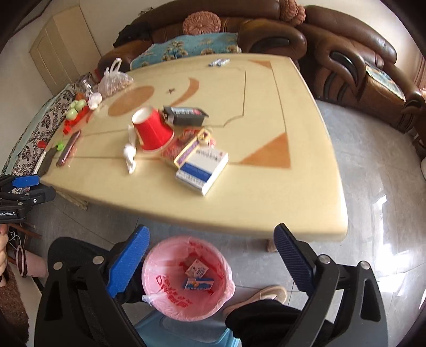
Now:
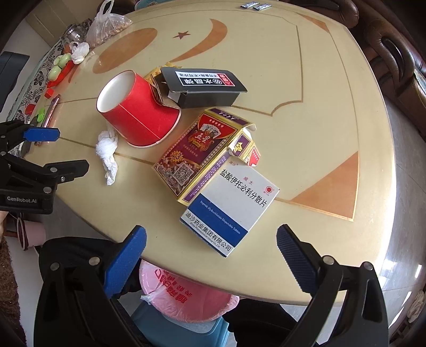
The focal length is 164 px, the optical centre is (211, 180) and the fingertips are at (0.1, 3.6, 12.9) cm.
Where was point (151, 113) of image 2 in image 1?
[160, 128]
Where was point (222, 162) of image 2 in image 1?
[195, 145]
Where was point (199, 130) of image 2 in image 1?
[183, 135]
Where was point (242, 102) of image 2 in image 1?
[206, 123]
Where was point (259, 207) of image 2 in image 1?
[217, 162]
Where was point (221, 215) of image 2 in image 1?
[197, 168]
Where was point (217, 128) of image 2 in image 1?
[192, 132]
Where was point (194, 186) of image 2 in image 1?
[182, 156]
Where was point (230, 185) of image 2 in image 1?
[201, 155]
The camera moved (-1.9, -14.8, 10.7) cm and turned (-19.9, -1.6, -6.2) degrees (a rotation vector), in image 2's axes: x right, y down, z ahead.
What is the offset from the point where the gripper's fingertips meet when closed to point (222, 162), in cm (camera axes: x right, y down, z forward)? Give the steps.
Same point in image 1: (195, 145)
Lens distortion: small
Without the rotation = (195, 145) rotated by (19.9, 1.6, 6.2) degrees = (205, 76)
Disparity in y = 76 - 162 = -86 px
Pixels from centre = 76 - 180 = -104 px
Depth = (focal length * move down - pixels from centre * move ahead) / disparity = (164 * (-14.8) - (-104) * 10.7) / (-86) = (-2427.2 - (-1112.8)) / (-86) = -1314.4 / (-86) = 15.3 cm
Right of the camera = (x - centre x) * depth / focal length = (222 - 211) * 15.3 / 164 = 1.0 cm
Down from the camera = (y - centre y) * depth / focal length = (162 - 180) * 15.3 / 164 = -1.7 cm
From the fingertips = (right, down, depth) - fingertips = (1.0, -1.7, 15.3) - (0.1, 3.6, 12.9) = (0.9, -5.3, 2.4) cm
Between the fingers? no
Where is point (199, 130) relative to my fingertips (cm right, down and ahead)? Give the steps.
Same point in image 1: (183, 135)
Lens distortion: small
Without the rotation = (183, 135) rotated by (19.9, 1.6, 6.2) degrees = (192, 61)
Disparity in y = 61 - 130 = -69 px
Pixels from centre = 61 - 180 = -119 px
Depth = (focal length * move down - pixels from centre * move ahead) / disparity = (164 * (-14.8) - (-119) * 10.7) / (-69) = (-2427.2 - (-1273.3)) / (-69) = -1153.9 / (-69) = 16.7 cm
Right of the camera = (x - centre x) * depth / focal length = (199 - 211) * 16.7 / 164 = -1.2 cm
Down from the camera = (y - centre y) * depth / focal length = (130 - 180) * 16.7 / 164 = -5.1 cm
From the fingertips = (right, down, depth) - fingertips = (-1.2, -5.1, 16.7) - (0.1, 3.6, 12.9) = (-1.3, -8.7, 3.8) cm
Between the fingers? no
